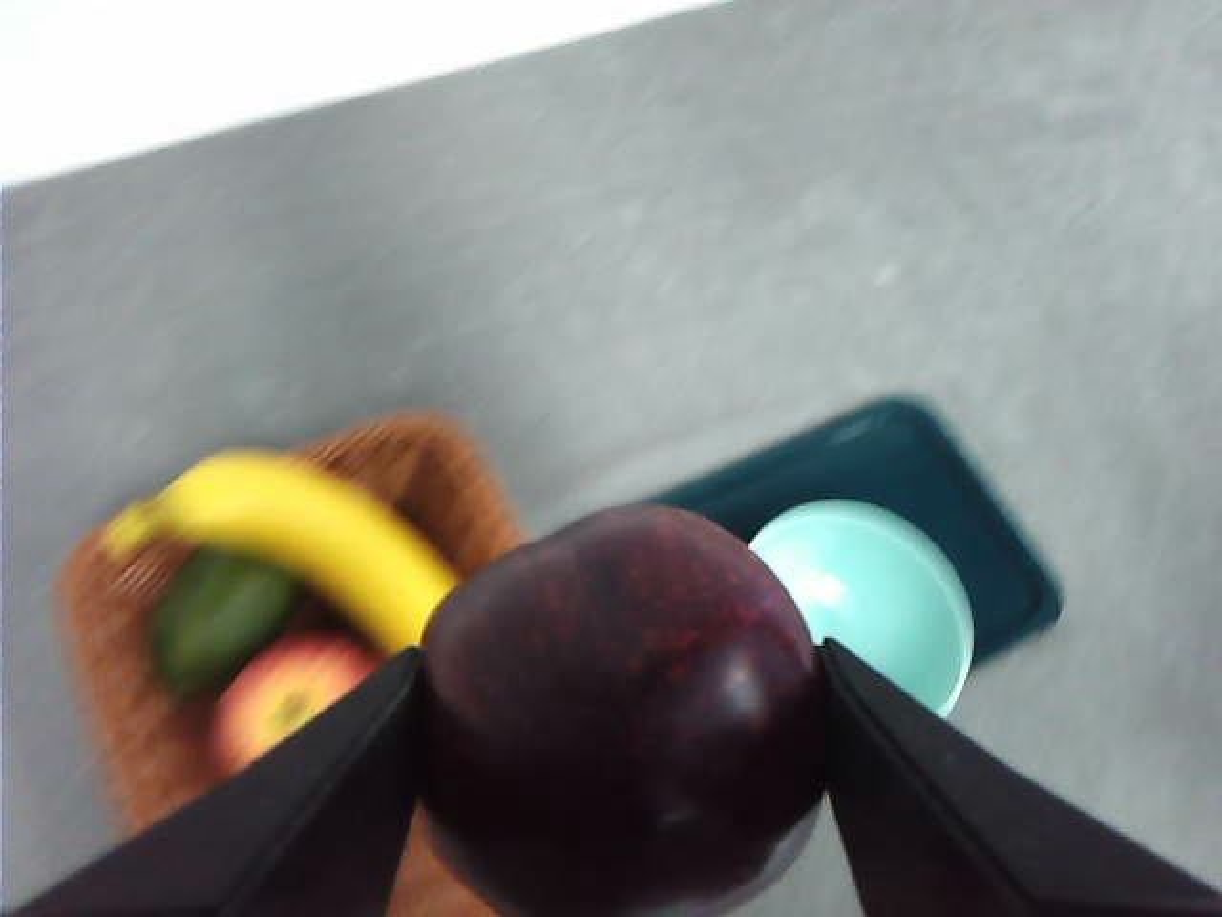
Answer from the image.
[request] width of the green fruit at <220, 616> in centimetres?
[reply] 6.6 cm.
[request] Tell me the distance from the viewpoint to the dark maroon plum at <625, 705>. I need it in centimetres.
[reply] 9.4 cm.
